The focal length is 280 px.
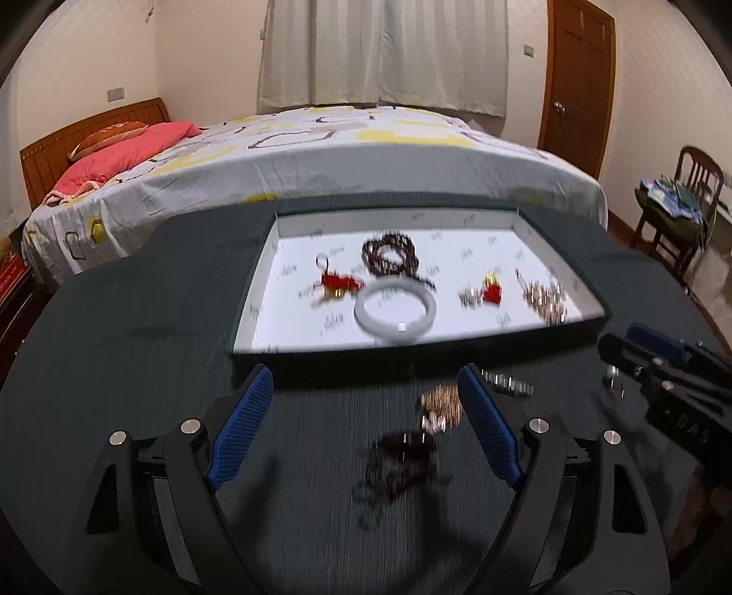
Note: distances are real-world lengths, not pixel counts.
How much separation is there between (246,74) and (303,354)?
2081mm

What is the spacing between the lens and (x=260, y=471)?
0.139 meters

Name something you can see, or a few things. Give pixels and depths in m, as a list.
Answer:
- dark table cloth [137, 348]: 0.202 m

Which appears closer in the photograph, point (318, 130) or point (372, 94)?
point (318, 130)

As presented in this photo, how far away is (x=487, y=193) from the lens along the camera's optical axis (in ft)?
1.685

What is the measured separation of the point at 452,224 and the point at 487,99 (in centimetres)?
179.1

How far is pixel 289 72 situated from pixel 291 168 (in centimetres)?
147.8

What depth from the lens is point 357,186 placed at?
0.510m

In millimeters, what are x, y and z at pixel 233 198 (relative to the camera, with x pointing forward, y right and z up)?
(510, -273, 199)

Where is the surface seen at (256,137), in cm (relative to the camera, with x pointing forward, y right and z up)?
(71.0, -33.2, 47.8)

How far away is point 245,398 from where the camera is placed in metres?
0.085

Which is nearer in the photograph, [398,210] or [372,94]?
[398,210]

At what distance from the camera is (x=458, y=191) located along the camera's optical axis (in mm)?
512

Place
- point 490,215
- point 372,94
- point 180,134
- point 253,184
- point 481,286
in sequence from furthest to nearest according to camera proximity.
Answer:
1. point 372,94
2. point 180,134
3. point 253,184
4. point 490,215
5. point 481,286

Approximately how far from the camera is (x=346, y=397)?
18.1 centimetres

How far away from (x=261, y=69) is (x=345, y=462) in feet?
6.839

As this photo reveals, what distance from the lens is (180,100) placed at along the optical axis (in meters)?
1.354

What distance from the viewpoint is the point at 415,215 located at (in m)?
0.338
